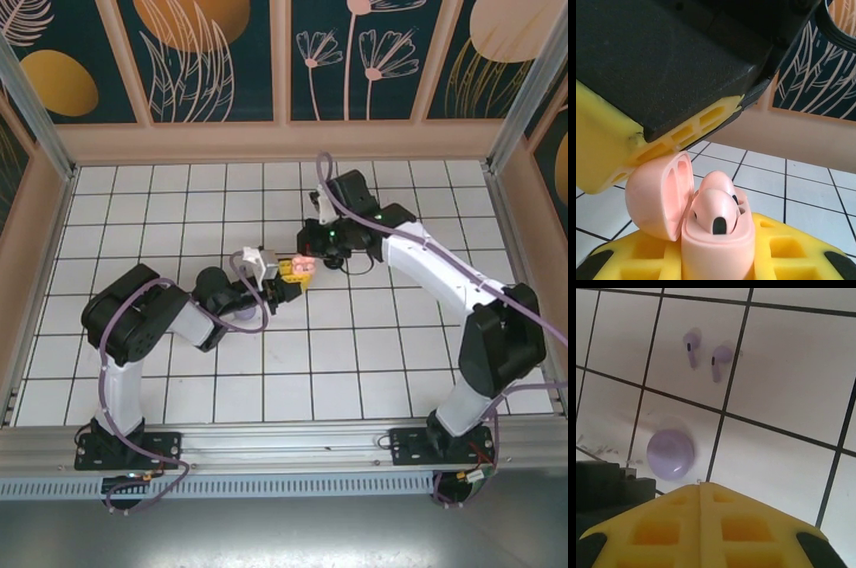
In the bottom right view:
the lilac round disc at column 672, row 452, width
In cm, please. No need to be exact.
5 cm

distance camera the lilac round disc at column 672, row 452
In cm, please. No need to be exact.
29 cm

